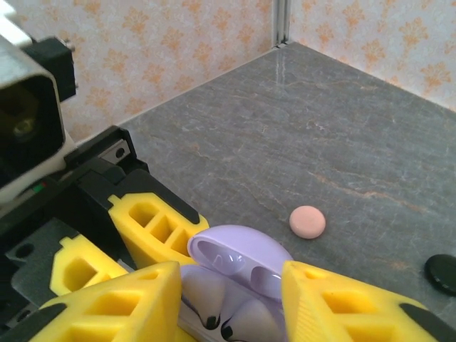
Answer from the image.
If depth is the z coordinate along the optical axis, pointing away from the lens, is the depth of the pink round disc seen at column 308, row 221 lower than that of the open lid?
no
If the picture were rotated 90 degrees to the left, would the black round disc seen at column 443, row 272 sit above or below the open lid?
above
Knock the open lid into the black round disc seen at column 443, row 272: which way does the black round disc seen at column 443, row 272 go on camera, right or left?
right
For the pink round disc seen at column 308, row 221 to come late in a sideways sweep across the picture, which side should the sweep start on, right or left?
left
Suppose a lens blur is added that grows stronger with distance from the camera. Which of the pink round disc seen at column 308, row 221 or the open lid would be more blurred?
the pink round disc
